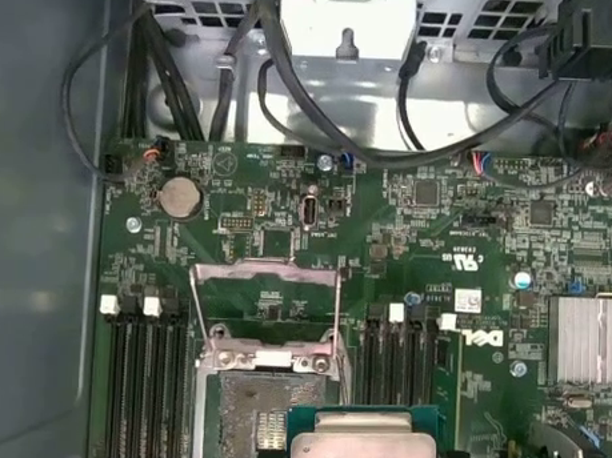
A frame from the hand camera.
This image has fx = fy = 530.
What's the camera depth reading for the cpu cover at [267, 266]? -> about 25.7 cm
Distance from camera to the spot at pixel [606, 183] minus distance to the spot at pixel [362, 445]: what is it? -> about 11.5 cm
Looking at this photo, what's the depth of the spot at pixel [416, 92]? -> about 28.5 cm
